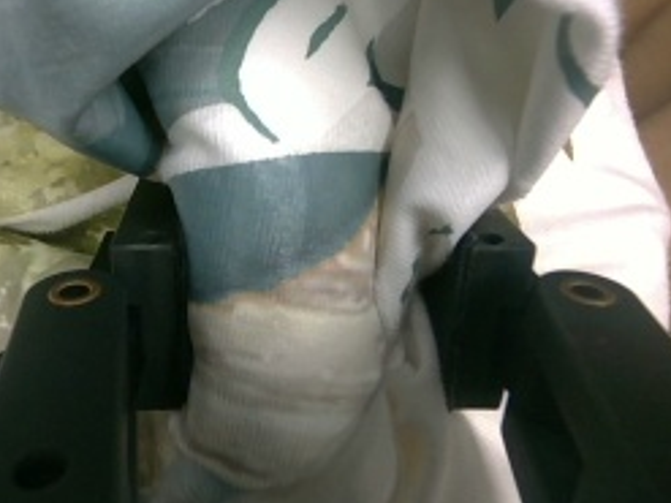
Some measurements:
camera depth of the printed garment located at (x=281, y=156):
8 centimetres
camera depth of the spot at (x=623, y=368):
7 centimetres
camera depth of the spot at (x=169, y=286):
8 centimetres
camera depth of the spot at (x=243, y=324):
8 centimetres
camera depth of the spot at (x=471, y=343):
9 centimetres
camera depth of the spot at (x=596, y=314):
8 centimetres
